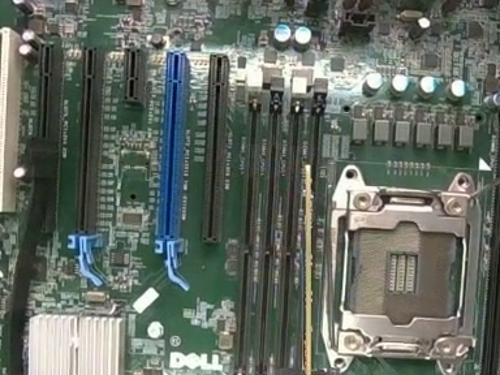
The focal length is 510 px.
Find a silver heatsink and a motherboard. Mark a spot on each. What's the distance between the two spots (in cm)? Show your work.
Silver heatsink: pixel (74, 352), depth: about 25.0 cm
Motherboard: pixel (280, 138), depth: about 25.1 cm
Offset in the image plane: about 14.5 cm
Depth offset = 25.1 - 25.0 = 0.1 cm
Total distance = sqrt(offset in the image plane^2 + depth offset^2) = sqrt(14.5^2 + 0.1^2) = 14.5 cm
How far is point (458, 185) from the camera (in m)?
0.25
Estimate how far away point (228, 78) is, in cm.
24.8
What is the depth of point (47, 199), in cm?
24.6
